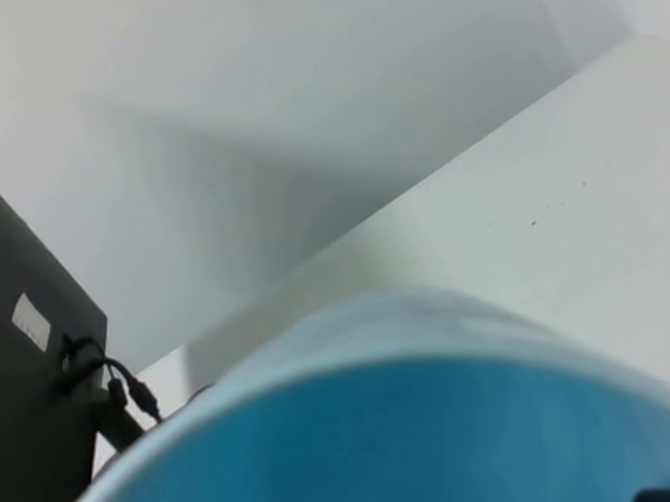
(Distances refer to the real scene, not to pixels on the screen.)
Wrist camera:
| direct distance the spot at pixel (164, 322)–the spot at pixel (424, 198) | 334 millimetres |
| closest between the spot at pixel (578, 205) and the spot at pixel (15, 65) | the spot at pixel (578, 205) |
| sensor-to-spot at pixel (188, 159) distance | 1006 millimetres |
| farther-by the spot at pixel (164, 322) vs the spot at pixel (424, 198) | 154 millimetres |
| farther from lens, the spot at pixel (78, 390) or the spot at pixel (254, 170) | the spot at pixel (254, 170) |
